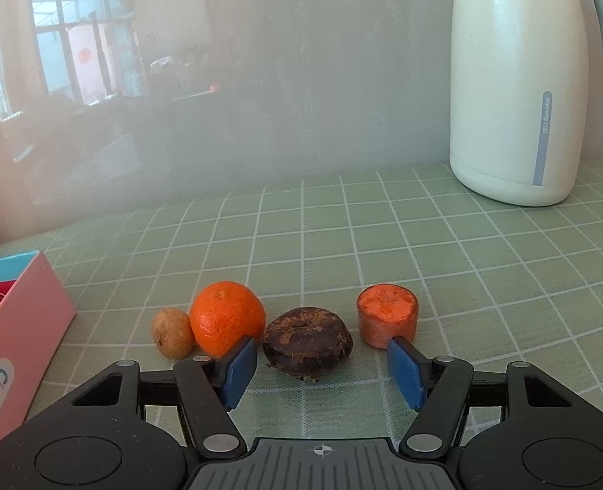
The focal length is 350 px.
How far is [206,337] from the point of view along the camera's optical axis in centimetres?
15.6

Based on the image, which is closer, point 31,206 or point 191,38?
point 191,38

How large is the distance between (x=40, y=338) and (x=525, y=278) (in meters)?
0.315

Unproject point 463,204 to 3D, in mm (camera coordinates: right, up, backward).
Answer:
(133, 35, -262)

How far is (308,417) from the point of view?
13.8 cm

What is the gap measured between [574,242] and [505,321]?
109mm

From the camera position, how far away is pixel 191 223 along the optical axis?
0.971 ft

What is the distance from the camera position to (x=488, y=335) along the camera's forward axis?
15.5cm

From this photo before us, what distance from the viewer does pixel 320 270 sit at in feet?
0.727

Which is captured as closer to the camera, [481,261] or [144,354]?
[144,354]

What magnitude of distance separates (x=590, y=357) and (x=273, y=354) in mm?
162

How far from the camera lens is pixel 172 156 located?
36.5 centimetres

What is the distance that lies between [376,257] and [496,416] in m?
0.130

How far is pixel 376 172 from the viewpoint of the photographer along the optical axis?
33.2 cm

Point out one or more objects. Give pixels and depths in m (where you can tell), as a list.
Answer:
- pink box (4, 357)
- small brown fruit (172, 332): 0.165 m
- dark brown wrinkled fruit (307, 341): 0.141 m
- orange mandarin (227, 317): 0.157 m

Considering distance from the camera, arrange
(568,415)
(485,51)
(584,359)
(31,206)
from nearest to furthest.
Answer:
(568,415) → (584,359) → (485,51) → (31,206)

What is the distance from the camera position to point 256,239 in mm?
261

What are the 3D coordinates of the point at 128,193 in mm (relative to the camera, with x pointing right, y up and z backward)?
(-216, 65, -390)
